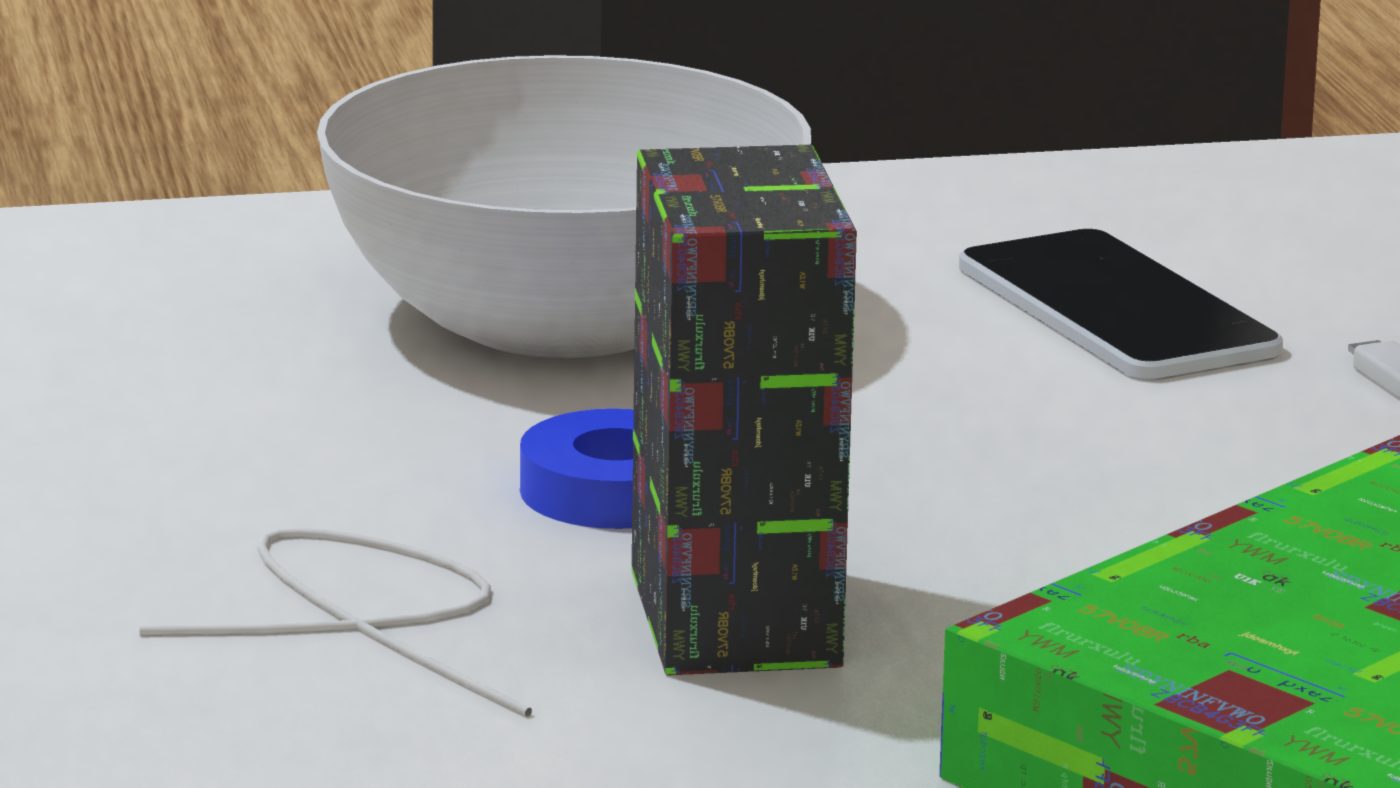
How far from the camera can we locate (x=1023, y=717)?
5.163 ft

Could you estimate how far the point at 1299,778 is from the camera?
1496 millimetres

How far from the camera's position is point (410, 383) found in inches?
75.96

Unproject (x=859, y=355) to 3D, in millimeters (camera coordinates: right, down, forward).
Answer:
(64, -15, 1966)

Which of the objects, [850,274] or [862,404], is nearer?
[850,274]

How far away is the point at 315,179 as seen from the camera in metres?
4.289

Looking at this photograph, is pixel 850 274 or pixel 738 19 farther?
pixel 738 19

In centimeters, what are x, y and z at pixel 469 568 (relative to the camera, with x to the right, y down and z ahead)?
(-8.2, 6.2, 175.4)

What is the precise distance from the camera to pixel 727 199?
1.654 m

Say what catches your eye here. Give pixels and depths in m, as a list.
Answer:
- phone [1120,304]: 2.002 m
- bowl [525,162]: 2.058 m

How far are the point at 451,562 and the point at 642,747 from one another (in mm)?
160

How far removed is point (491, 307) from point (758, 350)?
11.47 inches

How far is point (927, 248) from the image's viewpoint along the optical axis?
6.841 feet

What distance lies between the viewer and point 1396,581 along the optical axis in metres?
1.629

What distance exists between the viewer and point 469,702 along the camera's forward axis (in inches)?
65.25

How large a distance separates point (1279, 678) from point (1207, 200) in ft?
2.032

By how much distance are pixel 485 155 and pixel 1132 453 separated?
13.17 inches
